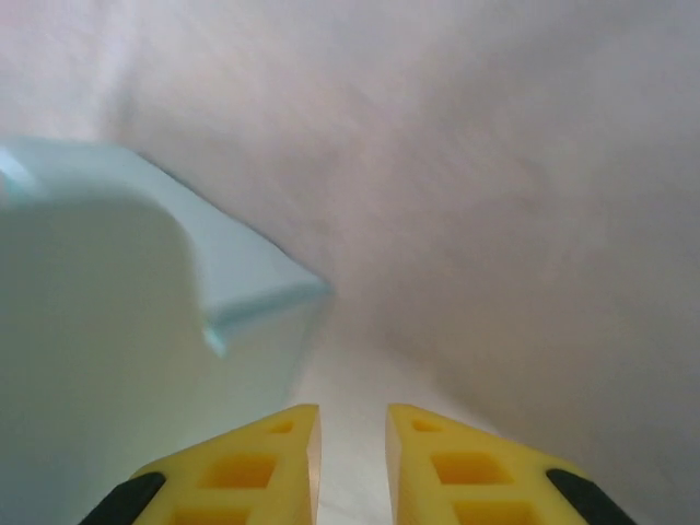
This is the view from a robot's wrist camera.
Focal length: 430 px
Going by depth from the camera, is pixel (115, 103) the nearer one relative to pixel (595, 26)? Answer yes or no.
No

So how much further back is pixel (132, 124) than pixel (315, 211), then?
Just about 1.7 inches.

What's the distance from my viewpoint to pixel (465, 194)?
It's about 3.6 inches away.

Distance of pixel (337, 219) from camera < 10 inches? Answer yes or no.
Yes

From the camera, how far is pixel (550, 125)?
Roughly 3.2 inches from the viewpoint.

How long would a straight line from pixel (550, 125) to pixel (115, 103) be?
Roughly 6.1 inches in a straight line.

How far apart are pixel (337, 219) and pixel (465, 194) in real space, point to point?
It comes to 1.3 inches.

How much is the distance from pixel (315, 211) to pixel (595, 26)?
Roughly 2.8 inches.

